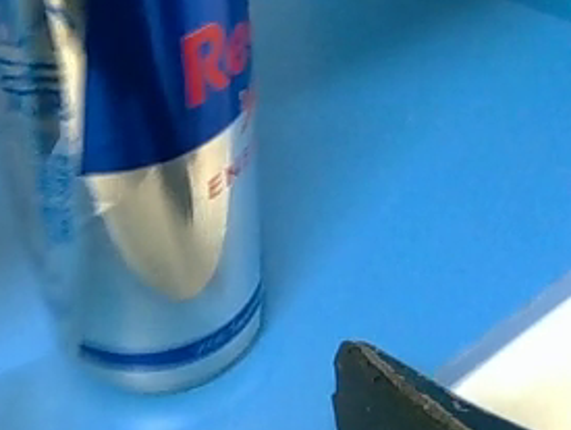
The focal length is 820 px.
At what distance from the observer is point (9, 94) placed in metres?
0.133

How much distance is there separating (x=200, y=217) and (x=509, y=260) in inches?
3.42

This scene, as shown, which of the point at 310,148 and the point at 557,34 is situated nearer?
the point at 310,148

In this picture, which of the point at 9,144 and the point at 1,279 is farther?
the point at 1,279

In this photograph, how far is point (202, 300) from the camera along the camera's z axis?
16.7cm

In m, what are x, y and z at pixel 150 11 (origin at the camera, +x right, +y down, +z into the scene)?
(-0.021, -0.031, 0.124)

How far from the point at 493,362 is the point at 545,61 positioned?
114 mm

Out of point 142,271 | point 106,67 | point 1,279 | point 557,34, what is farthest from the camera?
point 557,34

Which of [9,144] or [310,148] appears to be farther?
[310,148]

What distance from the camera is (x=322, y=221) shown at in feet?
0.712

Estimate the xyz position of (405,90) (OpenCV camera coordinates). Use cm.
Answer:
(3.5, -3.8, 26.0)

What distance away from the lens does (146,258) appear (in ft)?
0.508

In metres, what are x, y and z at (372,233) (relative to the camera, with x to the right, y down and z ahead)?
(0.021, 0.005, 0.213)

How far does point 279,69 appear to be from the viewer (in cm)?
27.3

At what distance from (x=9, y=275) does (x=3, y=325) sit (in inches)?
0.68

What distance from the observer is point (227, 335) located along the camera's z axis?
0.177m

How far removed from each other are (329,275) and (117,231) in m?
0.068

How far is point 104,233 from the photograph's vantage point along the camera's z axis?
0.494 ft

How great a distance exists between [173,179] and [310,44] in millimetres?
150

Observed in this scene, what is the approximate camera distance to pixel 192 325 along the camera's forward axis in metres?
0.169

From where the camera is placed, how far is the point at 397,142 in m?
0.241

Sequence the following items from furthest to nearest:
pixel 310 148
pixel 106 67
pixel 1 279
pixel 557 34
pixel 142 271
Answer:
1. pixel 557 34
2. pixel 310 148
3. pixel 1 279
4. pixel 142 271
5. pixel 106 67

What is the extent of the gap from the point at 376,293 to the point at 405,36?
0.117 meters
